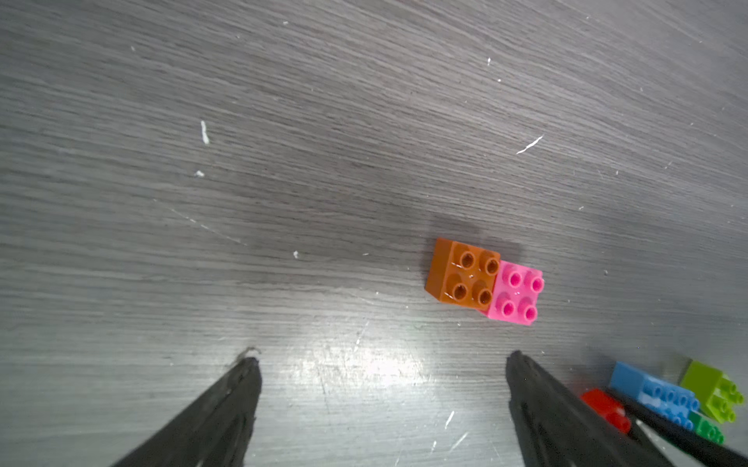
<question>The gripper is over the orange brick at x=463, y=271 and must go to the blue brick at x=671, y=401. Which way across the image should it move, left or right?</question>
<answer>right</answer>
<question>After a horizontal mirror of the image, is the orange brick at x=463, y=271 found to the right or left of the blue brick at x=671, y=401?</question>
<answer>right</answer>
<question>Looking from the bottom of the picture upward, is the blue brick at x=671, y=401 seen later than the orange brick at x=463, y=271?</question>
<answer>no</answer>
